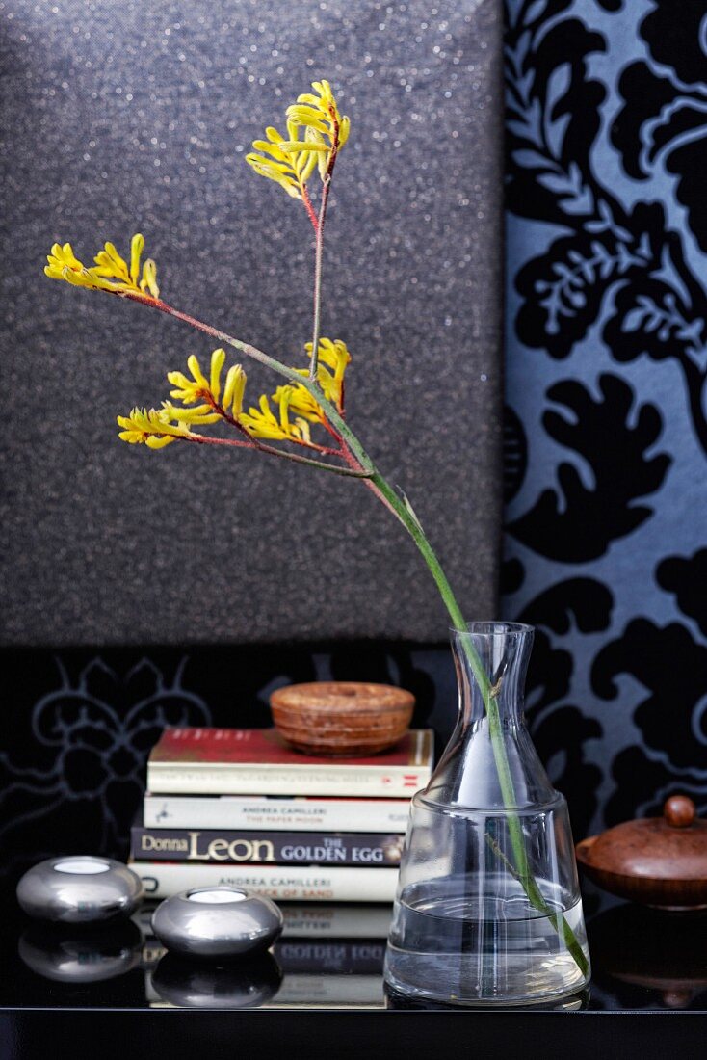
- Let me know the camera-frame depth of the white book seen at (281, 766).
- 4.3 feet.
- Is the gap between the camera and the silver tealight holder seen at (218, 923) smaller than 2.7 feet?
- No.
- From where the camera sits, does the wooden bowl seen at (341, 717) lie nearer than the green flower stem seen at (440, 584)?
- No.
